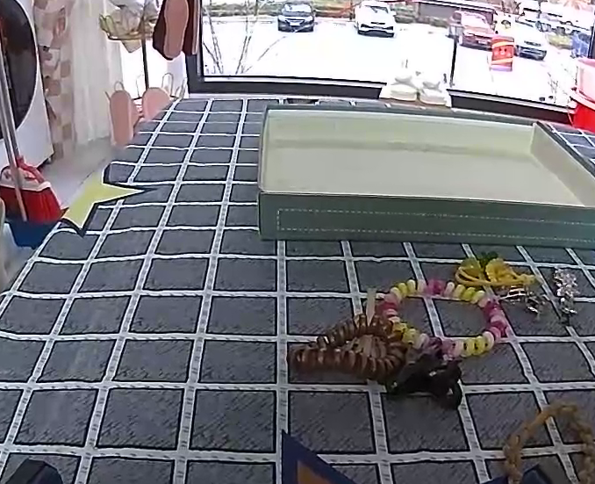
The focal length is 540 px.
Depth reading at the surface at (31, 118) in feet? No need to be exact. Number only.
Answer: 6
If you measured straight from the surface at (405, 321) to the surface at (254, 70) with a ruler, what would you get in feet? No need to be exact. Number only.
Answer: 7
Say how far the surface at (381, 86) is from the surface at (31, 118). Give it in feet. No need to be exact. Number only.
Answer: 4
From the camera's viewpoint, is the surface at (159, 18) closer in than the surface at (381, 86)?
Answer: Yes.
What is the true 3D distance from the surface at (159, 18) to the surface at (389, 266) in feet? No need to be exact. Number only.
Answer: 6
